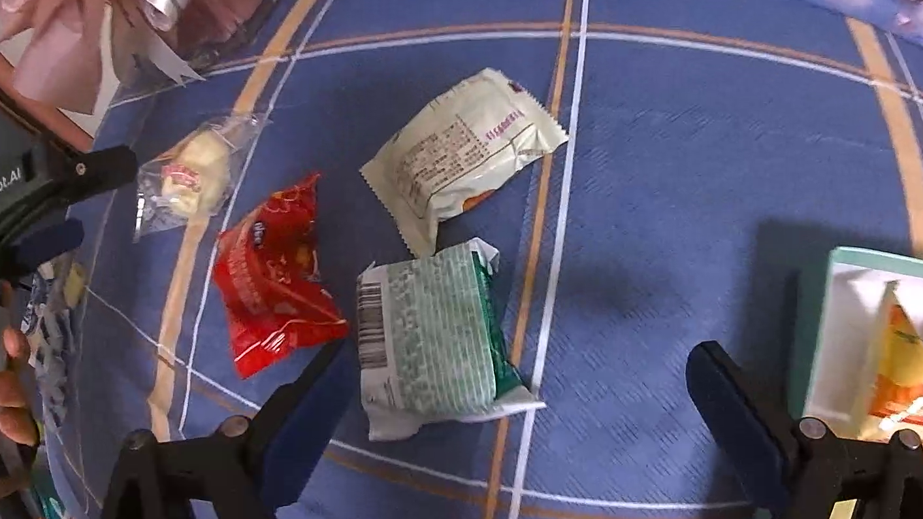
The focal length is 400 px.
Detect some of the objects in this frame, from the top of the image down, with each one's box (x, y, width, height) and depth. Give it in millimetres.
1. white snack package: [361, 69, 207, 189], 169 mm
2. white snack package: [135, 114, 131, 127], 174 mm
3. red snack package: [212, 173, 136, 205], 130 mm
4. white snack package: [357, 239, 188, 202], 132 mm

